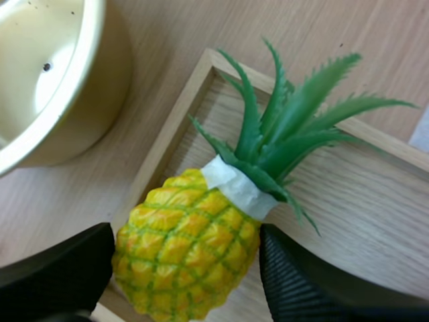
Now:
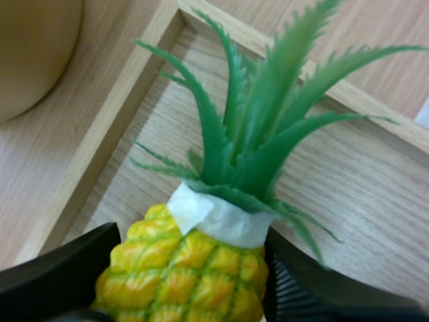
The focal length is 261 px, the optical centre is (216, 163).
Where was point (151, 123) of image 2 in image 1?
[190, 154]
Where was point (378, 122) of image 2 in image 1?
[377, 145]
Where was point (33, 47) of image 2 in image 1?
[102, 101]
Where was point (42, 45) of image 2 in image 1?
[107, 99]
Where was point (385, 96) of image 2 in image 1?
[383, 123]
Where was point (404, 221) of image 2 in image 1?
[410, 226]
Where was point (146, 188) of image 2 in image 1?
hidden
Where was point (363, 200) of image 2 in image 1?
[372, 210]
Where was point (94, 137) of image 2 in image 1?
[148, 168]
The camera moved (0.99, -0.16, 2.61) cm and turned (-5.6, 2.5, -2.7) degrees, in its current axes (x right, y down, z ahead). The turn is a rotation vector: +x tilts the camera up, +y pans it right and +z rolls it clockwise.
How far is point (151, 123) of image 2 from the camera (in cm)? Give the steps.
Same point in image 1: (190, 154)
Lens distortion: small
Corrected for the turn = (190, 154) rotated by (5.6, -2.5, 2.7) degrees = (179, 127)
Shift in x = 179 - 151 = 28 px
Pixels from centre = 179 - 216 = -37 px
Depth = (focal length * move right - pixels from centre * move ahead) / shift = (261 * 0.99 - (-37) * 2.61) / 28 = (258.39 - (-96.57)) / 28 = 354.96 / 28 = 12.7 cm
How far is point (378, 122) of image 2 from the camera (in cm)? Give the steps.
Same point in image 1: (377, 145)
Lens distortion: small
Corrected for the turn = (377, 145) rotated by (5.6, -2.5, 2.7) degrees = (364, 127)
Shift in x = 364 - 378 = -14 px
Pixels from centre = 364 - 216 = 148 px
Depth = (focal length * move right - pixels from centre * move ahead) / shift = (261 * 0.99 - 148 * 2.61) / (-14) = (258.39 - 386.28) / (-14) = -127.89 / (-14) = 9.1 cm
